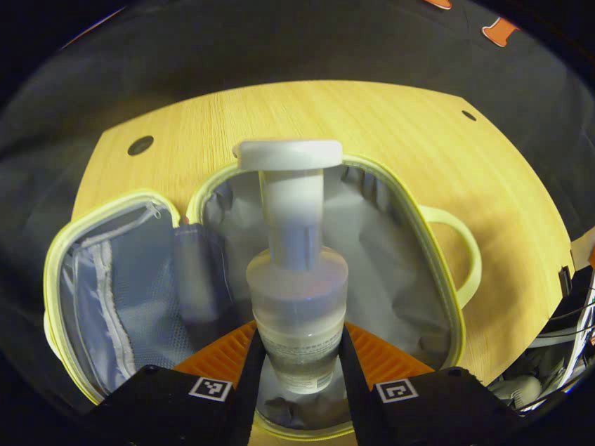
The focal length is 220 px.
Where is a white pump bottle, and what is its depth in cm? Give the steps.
Pixel: (298, 271)
Endpoints: (247, 269), (345, 263)
Size in pixels = sqrt((345 - 247)^2 + (269 - 263)^2) = 98 px
Physical size: about 4.5 cm
Distance from the camera = focal length * physical size / size in pixels = 220 * 4.5 / 98 = 10.1 cm
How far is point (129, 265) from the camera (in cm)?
19.5
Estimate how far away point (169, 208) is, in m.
0.192
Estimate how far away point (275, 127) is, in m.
0.336
